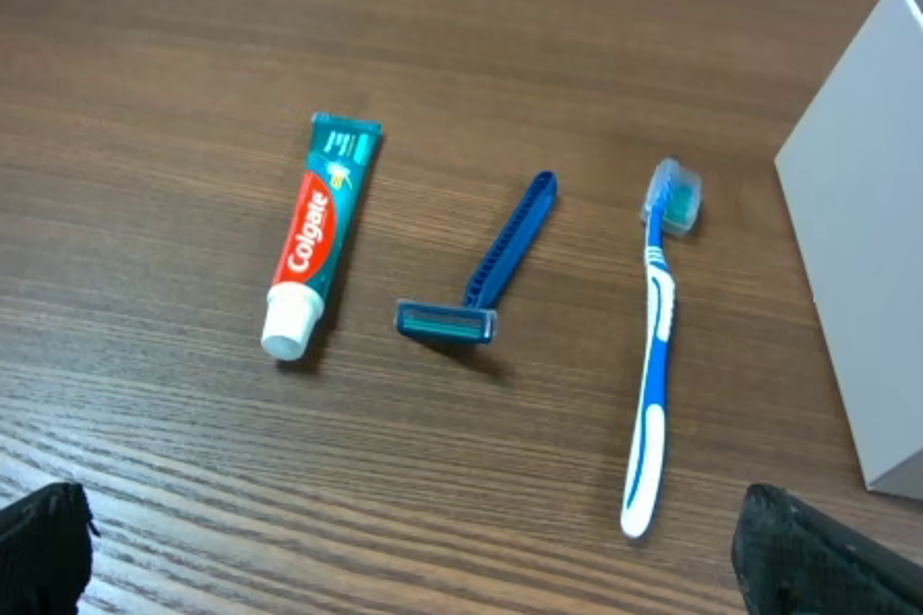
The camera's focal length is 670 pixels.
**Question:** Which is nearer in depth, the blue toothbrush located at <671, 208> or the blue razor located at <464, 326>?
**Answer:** the blue razor

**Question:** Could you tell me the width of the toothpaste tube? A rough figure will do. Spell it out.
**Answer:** two centimetres

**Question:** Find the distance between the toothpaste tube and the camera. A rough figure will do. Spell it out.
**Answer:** thirty-two centimetres

